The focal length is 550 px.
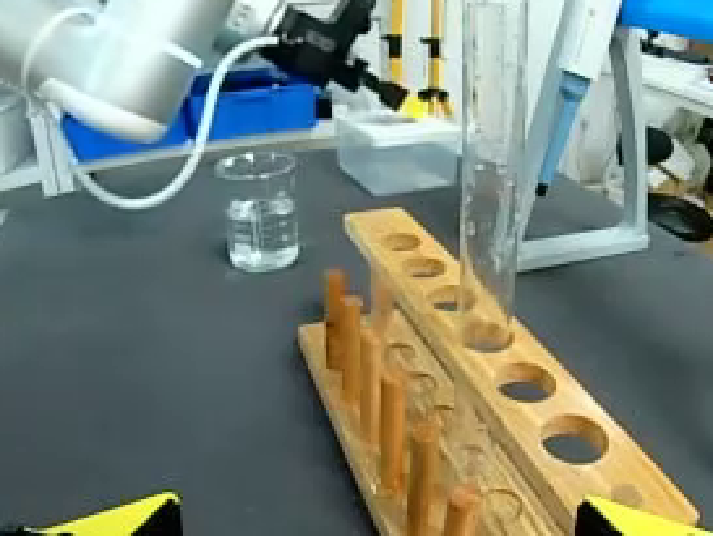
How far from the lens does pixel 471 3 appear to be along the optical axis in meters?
0.15

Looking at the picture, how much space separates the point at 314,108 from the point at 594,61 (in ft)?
5.03

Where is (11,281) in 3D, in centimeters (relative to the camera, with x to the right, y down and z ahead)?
(-32.7, 0.6, 44.9)

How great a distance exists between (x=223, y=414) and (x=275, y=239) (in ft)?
0.57

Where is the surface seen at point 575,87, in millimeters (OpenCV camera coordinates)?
(143, -122, 331)

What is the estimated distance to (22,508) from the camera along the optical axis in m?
0.23

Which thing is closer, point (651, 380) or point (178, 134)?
point (651, 380)

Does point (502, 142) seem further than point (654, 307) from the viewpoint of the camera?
No

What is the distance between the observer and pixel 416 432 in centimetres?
18.3

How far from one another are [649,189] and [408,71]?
117.5 centimetres

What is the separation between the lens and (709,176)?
291.5cm

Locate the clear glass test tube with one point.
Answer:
(492, 168)

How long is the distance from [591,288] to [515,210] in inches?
10.24

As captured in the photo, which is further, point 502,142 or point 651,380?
point 651,380

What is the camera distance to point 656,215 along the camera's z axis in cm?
162.4

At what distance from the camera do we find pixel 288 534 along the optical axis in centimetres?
22.3

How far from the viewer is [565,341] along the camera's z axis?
0.34 meters

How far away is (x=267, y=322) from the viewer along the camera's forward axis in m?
0.38
